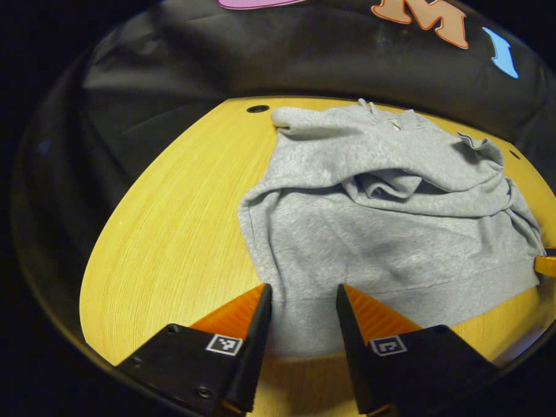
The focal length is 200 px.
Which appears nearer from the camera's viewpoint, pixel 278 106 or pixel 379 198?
pixel 379 198

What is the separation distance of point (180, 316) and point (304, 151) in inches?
9.08

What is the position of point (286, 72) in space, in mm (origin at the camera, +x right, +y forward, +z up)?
(4, 382, 378)

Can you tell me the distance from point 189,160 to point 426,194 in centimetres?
32.3

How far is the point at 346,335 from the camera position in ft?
0.25

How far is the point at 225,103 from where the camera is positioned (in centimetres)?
45.7

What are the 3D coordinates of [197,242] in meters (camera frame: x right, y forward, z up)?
(-0.079, 0.181, -0.037)

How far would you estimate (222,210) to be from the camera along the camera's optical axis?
0.670 ft

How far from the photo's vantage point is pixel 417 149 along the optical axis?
0.23m

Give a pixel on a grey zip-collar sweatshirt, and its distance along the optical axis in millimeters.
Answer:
[381,229], 158 millimeters

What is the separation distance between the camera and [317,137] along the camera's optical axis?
0.23 metres

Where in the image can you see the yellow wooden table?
(170,217)

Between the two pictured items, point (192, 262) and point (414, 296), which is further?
point (192, 262)

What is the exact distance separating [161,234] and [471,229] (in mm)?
347

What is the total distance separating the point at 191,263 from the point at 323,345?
0.442 feet

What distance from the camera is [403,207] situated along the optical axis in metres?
0.17

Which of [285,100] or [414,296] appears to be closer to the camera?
[414,296]

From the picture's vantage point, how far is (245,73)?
1.276 ft

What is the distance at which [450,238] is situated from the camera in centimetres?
13.7
